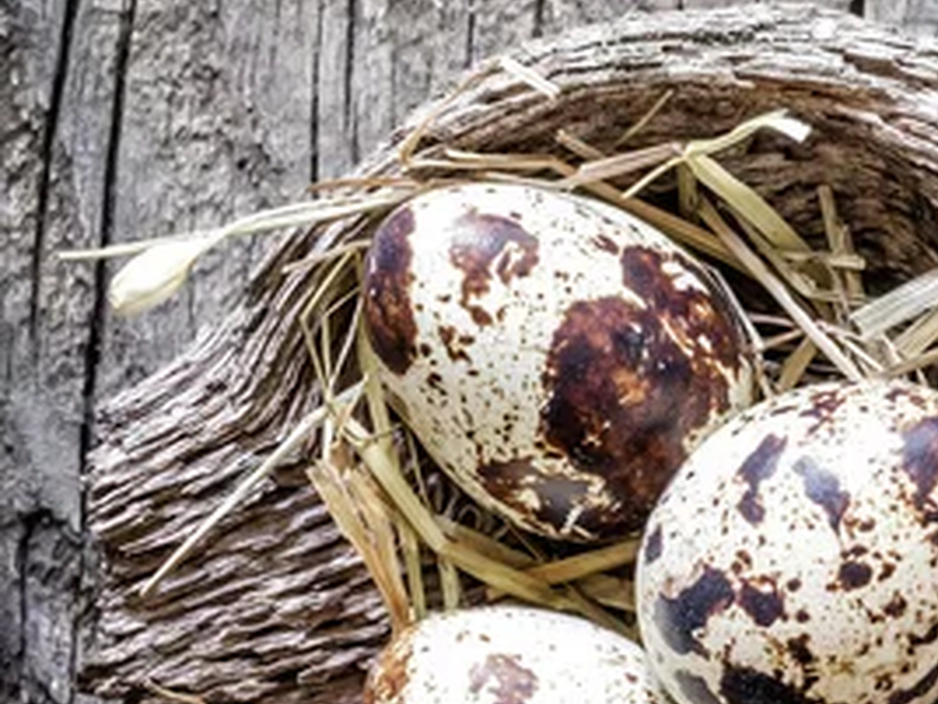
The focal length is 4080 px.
What's the distance to the speckled quail egg @ (551,352) from the camera position? (Unit: millimeters)
Answer: 320
What's the actual width across the speckled quail egg @ (551,352)? (Unit: millimeters)
Answer: 25
